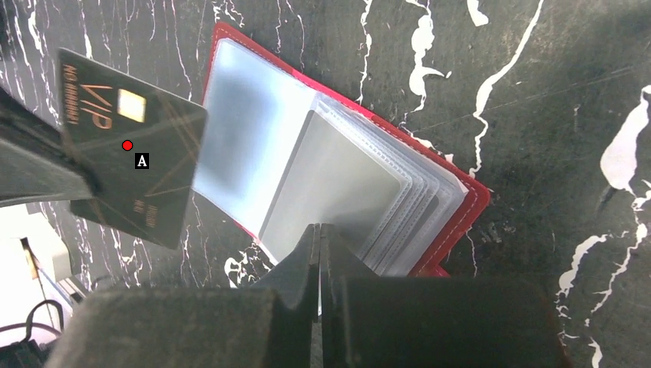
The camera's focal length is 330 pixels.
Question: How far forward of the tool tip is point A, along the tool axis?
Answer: Looks like 1.7 cm.

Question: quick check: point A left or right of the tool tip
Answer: For point A, it's left.

